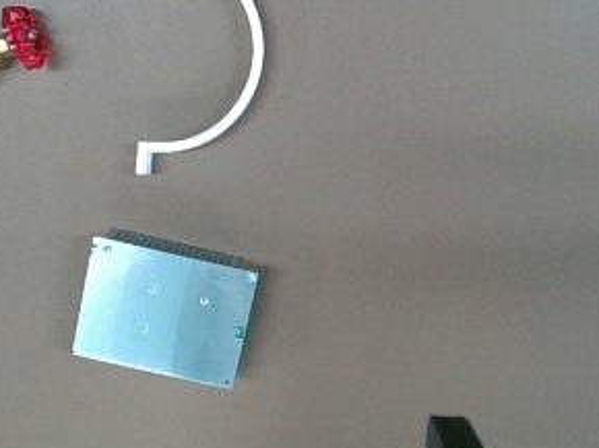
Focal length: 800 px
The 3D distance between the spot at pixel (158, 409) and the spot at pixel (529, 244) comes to 33.4 cm.
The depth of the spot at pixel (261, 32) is 59.4 cm.
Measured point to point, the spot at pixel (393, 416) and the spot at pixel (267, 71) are 30.3 cm apart.
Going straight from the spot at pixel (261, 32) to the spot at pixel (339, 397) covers 30.6 cm.
